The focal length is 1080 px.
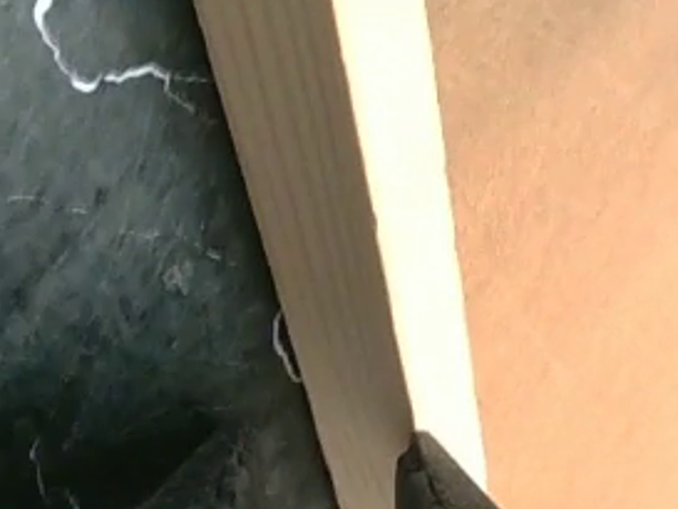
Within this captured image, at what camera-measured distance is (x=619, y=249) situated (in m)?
0.234

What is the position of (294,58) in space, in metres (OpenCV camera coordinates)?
(-0.005, -0.020, 0.112)

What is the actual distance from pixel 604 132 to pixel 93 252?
122 mm

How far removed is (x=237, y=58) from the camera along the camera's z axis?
117mm

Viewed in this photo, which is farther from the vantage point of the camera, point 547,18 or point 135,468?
point 547,18

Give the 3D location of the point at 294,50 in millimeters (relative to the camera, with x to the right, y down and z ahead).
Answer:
(-5, -21, 111)

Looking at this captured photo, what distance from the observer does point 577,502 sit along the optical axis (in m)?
0.260

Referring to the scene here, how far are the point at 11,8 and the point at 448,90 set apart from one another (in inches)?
2.94

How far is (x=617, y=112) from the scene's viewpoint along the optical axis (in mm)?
211

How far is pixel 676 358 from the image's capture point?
0.970ft

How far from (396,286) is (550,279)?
88 mm

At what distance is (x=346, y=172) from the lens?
0.387ft

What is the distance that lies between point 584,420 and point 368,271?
0.138 metres

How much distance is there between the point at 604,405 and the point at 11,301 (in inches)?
7.05

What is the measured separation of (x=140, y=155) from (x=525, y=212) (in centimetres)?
9.1

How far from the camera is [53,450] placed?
121mm

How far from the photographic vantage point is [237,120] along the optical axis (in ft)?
0.405

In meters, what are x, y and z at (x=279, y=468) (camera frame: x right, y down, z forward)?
(-0.009, 0.032, 0.160)

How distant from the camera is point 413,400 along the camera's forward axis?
0.139m
